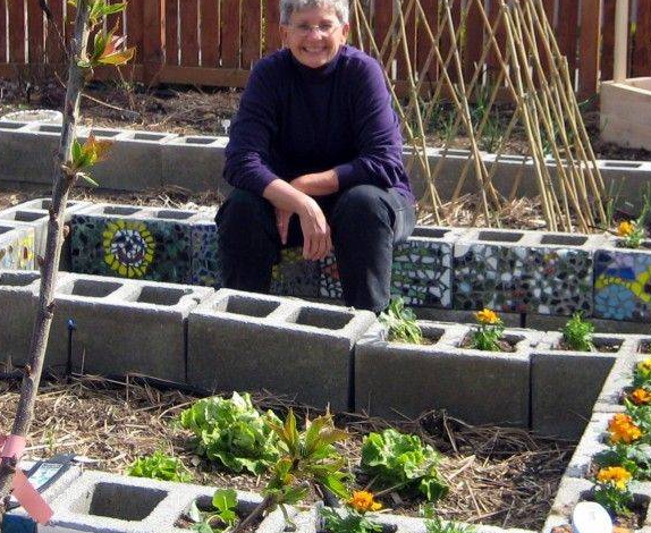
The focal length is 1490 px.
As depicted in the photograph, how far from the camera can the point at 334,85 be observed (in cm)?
478

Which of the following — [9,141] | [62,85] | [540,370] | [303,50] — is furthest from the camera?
[62,85]

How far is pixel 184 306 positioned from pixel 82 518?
1333mm

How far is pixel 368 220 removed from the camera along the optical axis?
459 cm

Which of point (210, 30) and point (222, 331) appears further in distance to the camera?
point (210, 30)

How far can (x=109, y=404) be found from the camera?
13.7 ft

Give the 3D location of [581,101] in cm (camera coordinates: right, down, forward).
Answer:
(143, -92, 835)

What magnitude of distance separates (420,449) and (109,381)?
42.7 inches

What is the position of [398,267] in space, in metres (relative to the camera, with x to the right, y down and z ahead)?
(0.25, 0.00, 5.02)

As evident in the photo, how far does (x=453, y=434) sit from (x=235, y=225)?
1125 millimetres

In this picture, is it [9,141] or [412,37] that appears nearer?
[9,141]

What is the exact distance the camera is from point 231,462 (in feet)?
12.1

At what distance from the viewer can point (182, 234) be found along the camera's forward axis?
5240 millimetres

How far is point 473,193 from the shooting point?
6209 millimetres

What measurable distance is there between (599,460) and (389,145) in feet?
5.89

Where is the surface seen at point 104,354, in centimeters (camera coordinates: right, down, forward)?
(-64, 26, 431)

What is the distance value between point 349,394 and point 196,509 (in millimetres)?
1085

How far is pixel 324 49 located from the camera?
4.68 m

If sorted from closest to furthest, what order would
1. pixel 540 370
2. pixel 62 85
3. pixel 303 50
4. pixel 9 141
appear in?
pixel 540 370 → pixel 303 50 → pixel 9 141 → pixel 62 85

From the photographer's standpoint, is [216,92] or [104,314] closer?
[104,314]

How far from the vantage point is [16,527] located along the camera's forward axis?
3019 millimetres

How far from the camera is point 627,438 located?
10.6ft

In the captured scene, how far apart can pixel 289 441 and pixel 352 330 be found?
225cm
